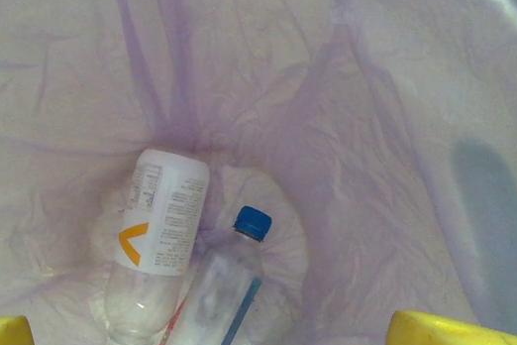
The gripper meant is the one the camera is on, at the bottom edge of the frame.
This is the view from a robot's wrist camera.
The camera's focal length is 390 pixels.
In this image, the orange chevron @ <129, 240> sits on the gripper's left.
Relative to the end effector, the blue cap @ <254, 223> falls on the right.
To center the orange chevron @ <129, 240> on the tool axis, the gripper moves 6.5 cm left and 10.7 cm down.
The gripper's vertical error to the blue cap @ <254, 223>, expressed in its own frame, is 10.3 cm down.
